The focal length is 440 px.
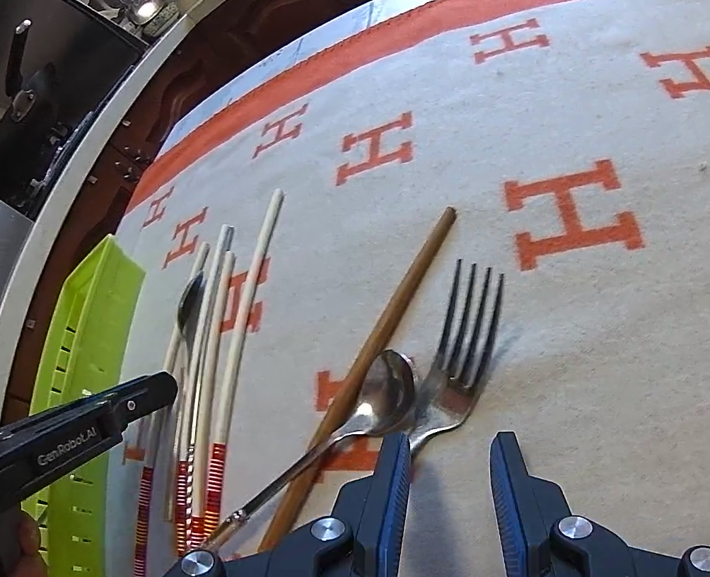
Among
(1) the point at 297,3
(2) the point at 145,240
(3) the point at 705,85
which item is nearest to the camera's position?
(3) the point at 705,85

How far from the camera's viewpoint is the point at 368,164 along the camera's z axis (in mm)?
229

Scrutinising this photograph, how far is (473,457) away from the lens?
0.411 ft

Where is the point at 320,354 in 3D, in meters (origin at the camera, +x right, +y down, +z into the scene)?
(-0.015, 0.028, 0.183)

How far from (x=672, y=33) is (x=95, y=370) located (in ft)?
1.408

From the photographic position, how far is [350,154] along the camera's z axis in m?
0.244

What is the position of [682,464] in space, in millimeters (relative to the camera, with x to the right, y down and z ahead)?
(88, 48, 87)

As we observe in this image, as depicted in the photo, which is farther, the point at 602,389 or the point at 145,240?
the point at 145,240

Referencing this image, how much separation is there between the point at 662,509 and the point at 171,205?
1.381 feet

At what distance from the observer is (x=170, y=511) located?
0.190 metres

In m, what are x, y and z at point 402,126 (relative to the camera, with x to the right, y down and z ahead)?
(0.023, -0.091, 0.231)

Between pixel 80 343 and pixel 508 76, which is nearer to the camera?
pixel 508 76

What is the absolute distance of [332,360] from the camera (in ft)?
0.582

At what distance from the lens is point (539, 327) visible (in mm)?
133

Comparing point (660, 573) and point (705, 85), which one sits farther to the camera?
point (705, 85)

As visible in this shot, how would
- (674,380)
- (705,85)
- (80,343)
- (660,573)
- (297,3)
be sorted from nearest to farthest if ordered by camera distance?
(660,573), (674,380), (705,85), (80,343), (297,3)

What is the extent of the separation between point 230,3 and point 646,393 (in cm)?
101.4

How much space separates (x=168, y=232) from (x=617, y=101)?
343 mm

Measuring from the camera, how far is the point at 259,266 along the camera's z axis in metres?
0.238

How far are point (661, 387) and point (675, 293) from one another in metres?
0.032

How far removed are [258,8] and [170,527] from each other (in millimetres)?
954

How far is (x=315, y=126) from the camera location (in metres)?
0.289

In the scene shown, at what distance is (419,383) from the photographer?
0.147m
